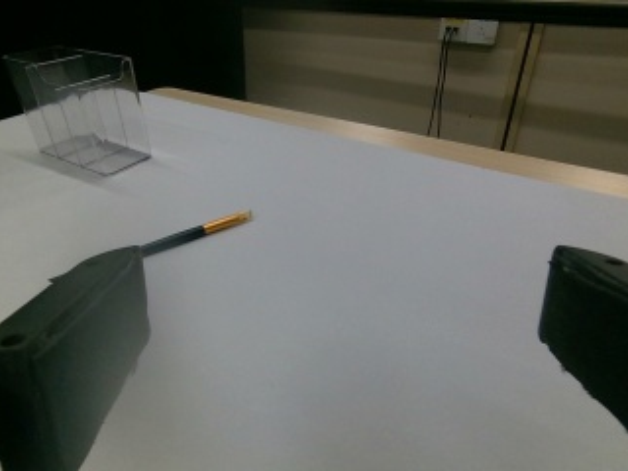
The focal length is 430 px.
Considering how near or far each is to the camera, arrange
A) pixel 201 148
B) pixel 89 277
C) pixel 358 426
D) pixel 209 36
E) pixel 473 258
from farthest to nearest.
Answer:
pixel 209 36
pixel 201 148
pixel 473 258
pixel 358 426
pixel 89 277

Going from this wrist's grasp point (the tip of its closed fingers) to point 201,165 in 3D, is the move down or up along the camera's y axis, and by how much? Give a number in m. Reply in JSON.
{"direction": "up", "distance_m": 0.079}

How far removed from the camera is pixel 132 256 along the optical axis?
8.3cm

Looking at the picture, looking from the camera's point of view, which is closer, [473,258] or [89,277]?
[89,277]

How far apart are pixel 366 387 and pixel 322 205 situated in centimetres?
18.0

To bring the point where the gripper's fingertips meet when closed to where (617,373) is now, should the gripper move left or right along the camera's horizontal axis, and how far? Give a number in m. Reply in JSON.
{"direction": "right", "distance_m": 0.046}

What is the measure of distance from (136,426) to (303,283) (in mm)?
127

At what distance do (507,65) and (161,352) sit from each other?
4.696ft

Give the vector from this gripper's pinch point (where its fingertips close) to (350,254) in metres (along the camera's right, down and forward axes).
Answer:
(0.020, 0.005, 0.193)

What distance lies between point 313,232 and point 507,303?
0.142m

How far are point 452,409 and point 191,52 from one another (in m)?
1.278

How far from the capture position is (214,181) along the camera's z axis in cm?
39.8

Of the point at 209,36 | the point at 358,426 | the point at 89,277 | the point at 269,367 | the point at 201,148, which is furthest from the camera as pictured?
the point at 209,36

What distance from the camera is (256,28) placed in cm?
167.1

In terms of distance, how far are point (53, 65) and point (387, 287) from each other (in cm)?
37.2

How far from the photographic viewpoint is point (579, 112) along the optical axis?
1.314 meters

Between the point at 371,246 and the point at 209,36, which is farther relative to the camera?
the point at 209,36

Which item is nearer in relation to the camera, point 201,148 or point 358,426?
point 358,426

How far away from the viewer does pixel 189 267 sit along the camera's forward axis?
0.963 feet

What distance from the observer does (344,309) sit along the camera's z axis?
259 mm

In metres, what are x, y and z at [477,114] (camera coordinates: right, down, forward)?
(0.551, -0.407, 1.446)

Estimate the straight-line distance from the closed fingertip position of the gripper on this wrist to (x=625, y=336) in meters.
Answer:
0.062

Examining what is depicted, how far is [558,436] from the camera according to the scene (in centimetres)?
19.2

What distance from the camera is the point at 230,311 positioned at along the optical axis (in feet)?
0.849

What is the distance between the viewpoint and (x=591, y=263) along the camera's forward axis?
80 millimetres

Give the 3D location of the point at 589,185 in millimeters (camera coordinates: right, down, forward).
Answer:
(271, -49, 424)

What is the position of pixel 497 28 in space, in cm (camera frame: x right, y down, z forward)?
(55.3, -62.5, 129.3)
